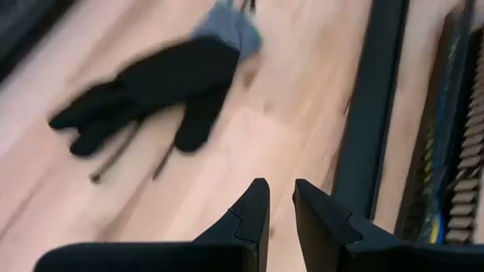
Question: Determine if the end effector, advanced 9 cm along its pointing direction, would still be short of the black strip at <364, 142>. Reply YES or NO.
Answer: YES

Question: Figure out whether the black strip at <364, 142> lies left or right of the hand. Tell me briefly.
Answer: Hmm, right.

